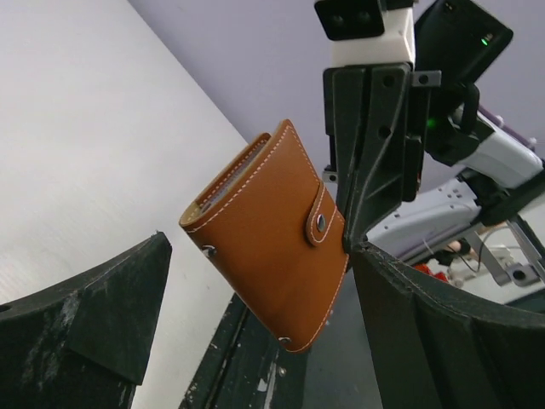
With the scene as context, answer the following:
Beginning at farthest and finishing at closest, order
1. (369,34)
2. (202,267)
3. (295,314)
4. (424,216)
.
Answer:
(424,216), (202,267), (369,34), (295,314)

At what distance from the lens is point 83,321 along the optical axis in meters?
0.084

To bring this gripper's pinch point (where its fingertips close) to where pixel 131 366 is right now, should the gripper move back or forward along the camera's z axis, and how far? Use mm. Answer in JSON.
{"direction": "back", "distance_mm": 35}

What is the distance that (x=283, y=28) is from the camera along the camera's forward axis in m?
0.703

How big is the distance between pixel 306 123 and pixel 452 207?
385 millimetres

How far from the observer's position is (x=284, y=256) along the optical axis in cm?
16.7

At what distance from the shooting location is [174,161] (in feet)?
1.708

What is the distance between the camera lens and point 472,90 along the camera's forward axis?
29.3 centimetres

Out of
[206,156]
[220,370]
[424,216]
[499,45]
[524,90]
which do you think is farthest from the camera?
[524,90]

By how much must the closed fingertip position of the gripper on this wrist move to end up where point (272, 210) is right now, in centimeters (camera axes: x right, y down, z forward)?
(0.5, -1.8, 0.9)

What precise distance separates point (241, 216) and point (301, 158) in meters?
0.049

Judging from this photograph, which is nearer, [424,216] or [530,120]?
[424,216]

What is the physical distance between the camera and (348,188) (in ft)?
0.720

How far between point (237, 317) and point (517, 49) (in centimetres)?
70.3

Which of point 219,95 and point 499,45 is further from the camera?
point 219,95

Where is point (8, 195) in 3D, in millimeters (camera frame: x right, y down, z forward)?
(-237, -12, 292)

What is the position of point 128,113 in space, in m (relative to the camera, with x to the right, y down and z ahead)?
(-0.219, -0.142, 0.495)

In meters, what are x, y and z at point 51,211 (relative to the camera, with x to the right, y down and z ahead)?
(-0.214, 0.003, 0.316)

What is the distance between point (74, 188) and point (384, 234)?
415 mm

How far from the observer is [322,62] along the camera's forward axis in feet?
2.348

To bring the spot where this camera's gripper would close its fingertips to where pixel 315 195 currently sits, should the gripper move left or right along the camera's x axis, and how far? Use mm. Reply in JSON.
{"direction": "right", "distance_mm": 29}

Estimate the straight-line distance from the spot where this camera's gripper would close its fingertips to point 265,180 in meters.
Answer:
0.032

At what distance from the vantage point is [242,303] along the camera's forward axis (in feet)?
1.516

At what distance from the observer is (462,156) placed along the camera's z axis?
0.338 meters

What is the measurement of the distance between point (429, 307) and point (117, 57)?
0.632 meters

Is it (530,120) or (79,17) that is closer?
(79,17)

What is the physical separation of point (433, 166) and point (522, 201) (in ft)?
0.933
